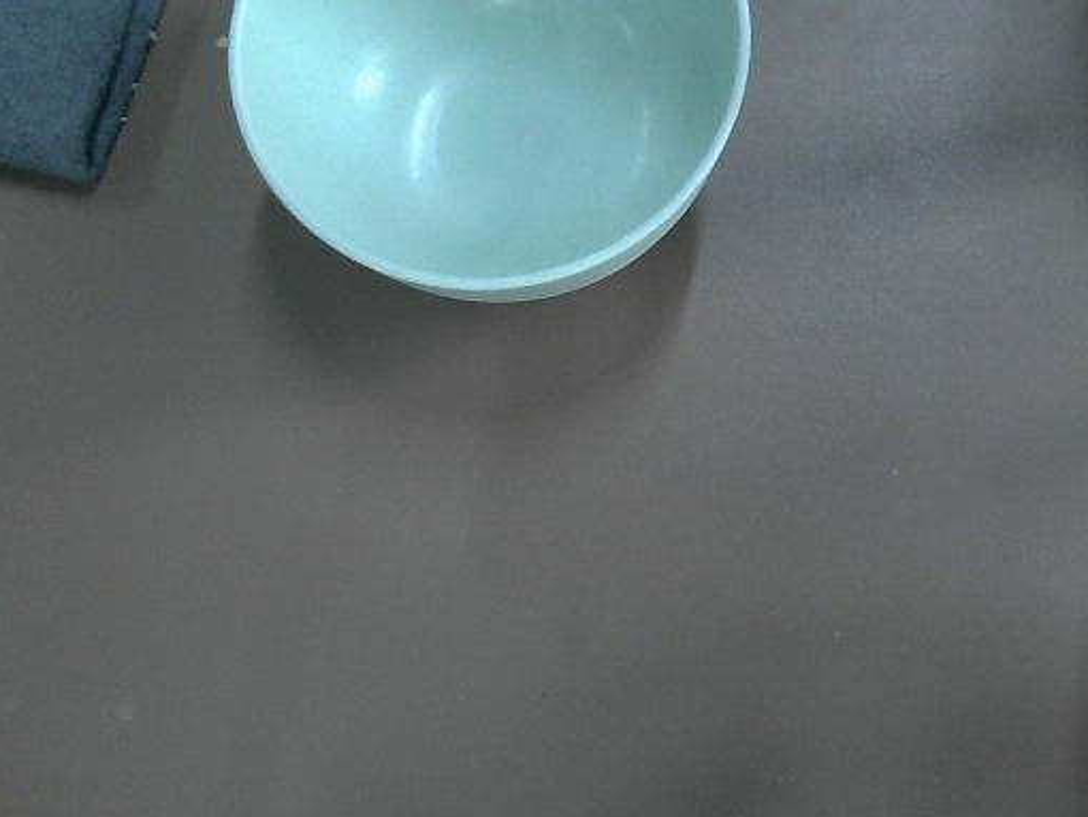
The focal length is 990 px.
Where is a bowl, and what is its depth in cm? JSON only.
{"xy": [496, 150], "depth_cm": 30.5}
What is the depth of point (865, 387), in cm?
29.8
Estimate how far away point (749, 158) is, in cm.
30.7
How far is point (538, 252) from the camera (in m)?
0.295
